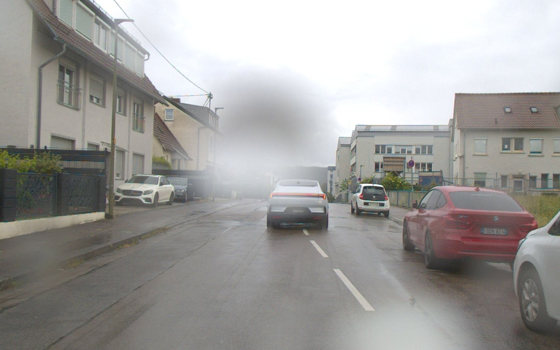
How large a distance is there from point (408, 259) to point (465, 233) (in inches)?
70.1

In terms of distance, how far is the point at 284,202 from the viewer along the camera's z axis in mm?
16384

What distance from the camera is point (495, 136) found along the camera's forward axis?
5082cm

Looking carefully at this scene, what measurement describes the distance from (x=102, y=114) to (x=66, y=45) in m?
6.54

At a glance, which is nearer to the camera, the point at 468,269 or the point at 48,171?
the point at 468,269

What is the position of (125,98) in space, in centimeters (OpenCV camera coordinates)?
(-850, -401, 3035)

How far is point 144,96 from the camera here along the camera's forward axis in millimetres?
33494

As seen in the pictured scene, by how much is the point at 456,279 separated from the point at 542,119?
1852 inches

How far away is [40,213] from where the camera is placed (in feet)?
49.3

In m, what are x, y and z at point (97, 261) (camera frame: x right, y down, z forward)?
(-3.43, 1.56, 10.38)

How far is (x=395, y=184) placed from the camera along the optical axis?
44805 millimetres

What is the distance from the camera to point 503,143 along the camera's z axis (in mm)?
50765

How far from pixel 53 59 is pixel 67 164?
5.62 metres

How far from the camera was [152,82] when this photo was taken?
35.8 metres

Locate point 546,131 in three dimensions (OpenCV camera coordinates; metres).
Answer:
(24.65, -3.82, 49.68)

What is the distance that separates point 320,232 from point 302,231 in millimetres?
535

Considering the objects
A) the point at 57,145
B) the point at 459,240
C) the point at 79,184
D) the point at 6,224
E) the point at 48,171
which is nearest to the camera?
the point at 459,240

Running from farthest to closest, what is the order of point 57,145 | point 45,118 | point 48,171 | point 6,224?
point 57,145, point 45,118, point 48,171, point 6,224

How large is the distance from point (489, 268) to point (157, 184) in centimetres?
1937

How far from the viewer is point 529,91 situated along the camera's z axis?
5514 centimetres

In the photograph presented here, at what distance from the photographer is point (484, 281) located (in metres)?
8.81

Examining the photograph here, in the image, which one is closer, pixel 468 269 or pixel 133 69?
pixel 468 269

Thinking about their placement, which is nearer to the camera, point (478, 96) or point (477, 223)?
point (477, 223)
